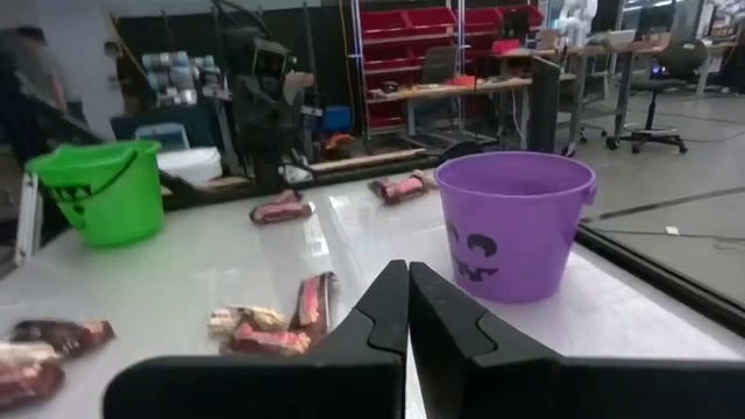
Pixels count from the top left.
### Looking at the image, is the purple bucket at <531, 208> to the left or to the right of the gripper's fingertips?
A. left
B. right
B. right

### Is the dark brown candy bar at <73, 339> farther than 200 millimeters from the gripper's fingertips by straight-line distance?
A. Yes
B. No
A. Yes

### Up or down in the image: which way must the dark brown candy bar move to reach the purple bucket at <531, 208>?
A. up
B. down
A. up

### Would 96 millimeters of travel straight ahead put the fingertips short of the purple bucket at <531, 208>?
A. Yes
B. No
A. Yes

